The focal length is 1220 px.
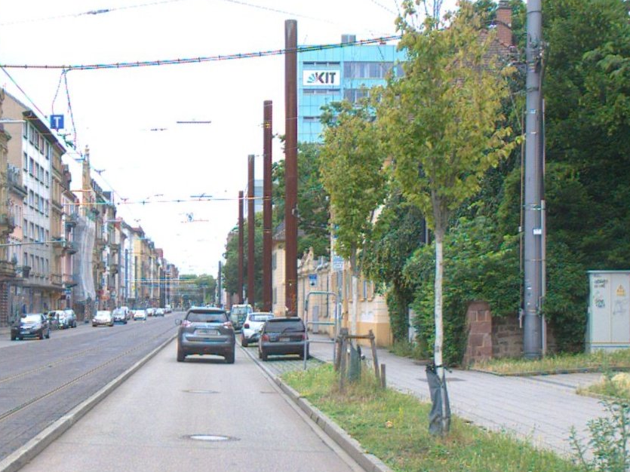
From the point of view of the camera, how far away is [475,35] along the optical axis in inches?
555

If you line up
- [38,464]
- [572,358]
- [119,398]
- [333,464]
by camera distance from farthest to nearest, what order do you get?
[572,358] → [119,398] → [333,464] → [38,464]

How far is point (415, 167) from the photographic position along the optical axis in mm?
13951

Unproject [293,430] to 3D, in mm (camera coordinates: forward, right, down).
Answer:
(16948, -292, 2583)

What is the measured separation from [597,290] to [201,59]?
1119 cm

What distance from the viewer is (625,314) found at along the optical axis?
30188 millimetres

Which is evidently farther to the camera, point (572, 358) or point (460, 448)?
point (572, 358)

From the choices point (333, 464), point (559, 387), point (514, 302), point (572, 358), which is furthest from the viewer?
point (514, 302)

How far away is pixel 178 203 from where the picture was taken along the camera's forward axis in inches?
2712

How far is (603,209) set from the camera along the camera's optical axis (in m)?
31.6

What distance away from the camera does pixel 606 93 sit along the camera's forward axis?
2990cm

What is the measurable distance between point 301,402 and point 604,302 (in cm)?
1145

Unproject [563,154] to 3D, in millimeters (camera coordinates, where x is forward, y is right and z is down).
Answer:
(32752, 6430, -1984)

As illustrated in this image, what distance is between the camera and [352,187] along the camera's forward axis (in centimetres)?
2103

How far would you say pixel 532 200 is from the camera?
30.7 m

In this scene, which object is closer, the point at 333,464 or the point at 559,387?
the point at 333,464

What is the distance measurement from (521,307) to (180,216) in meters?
30.7

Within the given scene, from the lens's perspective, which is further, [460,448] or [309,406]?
[309,406]

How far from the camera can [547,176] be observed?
31692 mm

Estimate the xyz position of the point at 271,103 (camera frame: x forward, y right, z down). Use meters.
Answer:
(69.68, -2.53, -7.12)

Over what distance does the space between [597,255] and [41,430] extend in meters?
19.7

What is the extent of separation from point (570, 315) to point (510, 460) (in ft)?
63.4

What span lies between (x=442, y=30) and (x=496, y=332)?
18423 mm
